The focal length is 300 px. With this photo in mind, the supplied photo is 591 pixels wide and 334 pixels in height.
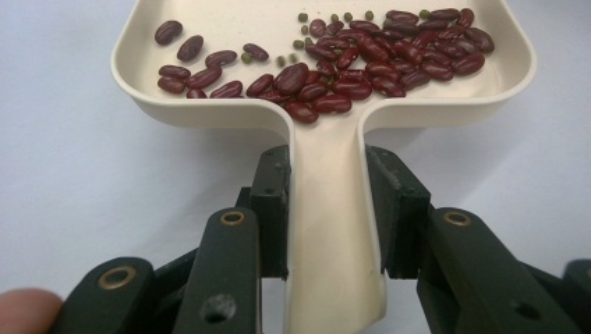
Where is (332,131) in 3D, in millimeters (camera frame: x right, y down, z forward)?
(14, -13, 112)

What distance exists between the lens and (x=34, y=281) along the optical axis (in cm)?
13.5

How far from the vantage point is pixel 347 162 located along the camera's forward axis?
0.10 metres

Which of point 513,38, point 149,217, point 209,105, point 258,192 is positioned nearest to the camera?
point 258,192

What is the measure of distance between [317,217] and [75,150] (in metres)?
0.15

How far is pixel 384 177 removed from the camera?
3.17 inches

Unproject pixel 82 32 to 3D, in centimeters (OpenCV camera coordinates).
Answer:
(-15.4, -9.8, 21.8)

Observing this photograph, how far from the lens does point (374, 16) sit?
15.6cm

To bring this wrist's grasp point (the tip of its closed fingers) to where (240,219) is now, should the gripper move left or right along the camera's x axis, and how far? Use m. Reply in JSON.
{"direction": "left", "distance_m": 0.023}

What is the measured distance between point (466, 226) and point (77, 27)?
277 millimetres

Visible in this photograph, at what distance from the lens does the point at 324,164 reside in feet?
0.34

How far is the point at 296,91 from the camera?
11.9 cm

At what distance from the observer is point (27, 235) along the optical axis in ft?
0.48

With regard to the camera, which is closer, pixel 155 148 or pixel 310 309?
pixel 310 309

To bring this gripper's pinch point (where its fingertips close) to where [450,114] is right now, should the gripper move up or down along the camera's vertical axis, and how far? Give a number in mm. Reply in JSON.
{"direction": "up", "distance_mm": 20}

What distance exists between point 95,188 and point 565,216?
23.0 cm

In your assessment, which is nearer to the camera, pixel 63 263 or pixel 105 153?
pixel 63 263

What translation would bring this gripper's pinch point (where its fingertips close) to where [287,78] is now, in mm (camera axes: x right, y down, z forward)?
(-13, -37, 8)

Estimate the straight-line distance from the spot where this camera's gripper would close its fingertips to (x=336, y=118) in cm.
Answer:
2.1

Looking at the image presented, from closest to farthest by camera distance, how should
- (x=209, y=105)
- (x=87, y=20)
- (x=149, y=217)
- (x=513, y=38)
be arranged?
1. (x=209, y=105)
2. (x=513, y=38)
3. (x=149, y=217)
4. (x=87, y=20)

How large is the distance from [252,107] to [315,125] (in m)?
0.03

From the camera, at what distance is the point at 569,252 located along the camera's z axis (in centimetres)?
13.2

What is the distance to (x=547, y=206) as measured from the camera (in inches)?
5.59

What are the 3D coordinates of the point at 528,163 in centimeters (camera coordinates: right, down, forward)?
(11.9, -0.2, 15.3)

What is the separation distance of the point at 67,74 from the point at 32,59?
0.03 m

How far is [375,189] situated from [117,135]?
0.15m
